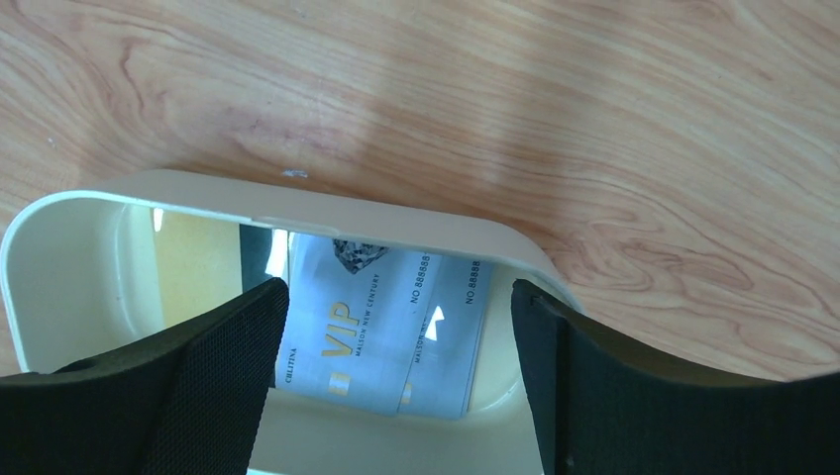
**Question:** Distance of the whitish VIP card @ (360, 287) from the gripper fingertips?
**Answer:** 0.023 metres

